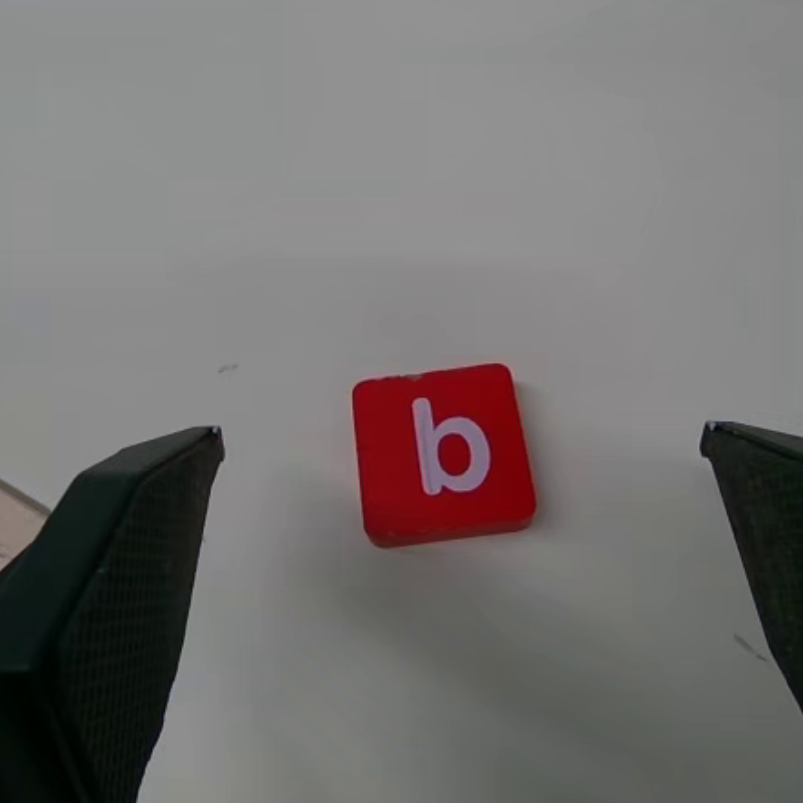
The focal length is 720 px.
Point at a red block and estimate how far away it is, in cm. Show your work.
Location: (442, 451)
Endpoints: (431, 373), (453, 539)
Size in the image = √((453 - 431)² + (539 - 373)²) = 167 px
Actual size ≈ 3.2 cm
Depth = focal length · actual size / size in the image = 720 · 3.2 / 167 = 13.8 cm
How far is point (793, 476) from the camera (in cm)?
8.1
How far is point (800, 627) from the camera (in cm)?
7.9
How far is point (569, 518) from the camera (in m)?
0.135
